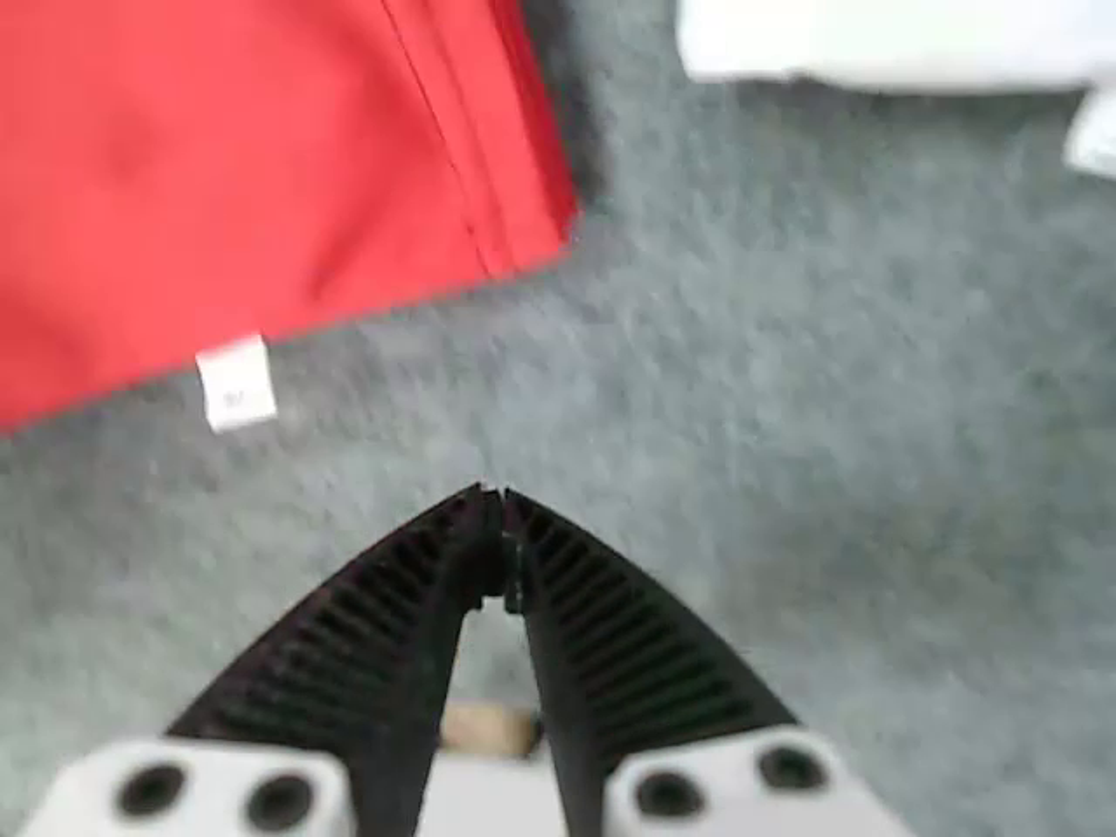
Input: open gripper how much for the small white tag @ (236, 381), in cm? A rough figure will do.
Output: It measures about 2 cm.
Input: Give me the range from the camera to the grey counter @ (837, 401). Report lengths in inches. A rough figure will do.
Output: It's about 7 in away.
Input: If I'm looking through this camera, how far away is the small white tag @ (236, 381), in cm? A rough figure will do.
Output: Approximately 19 cm.
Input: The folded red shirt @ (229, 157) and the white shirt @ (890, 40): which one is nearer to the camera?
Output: The white shirt, by the look of it.
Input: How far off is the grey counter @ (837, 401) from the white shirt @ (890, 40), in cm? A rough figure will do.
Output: Estimated: 8 cm.
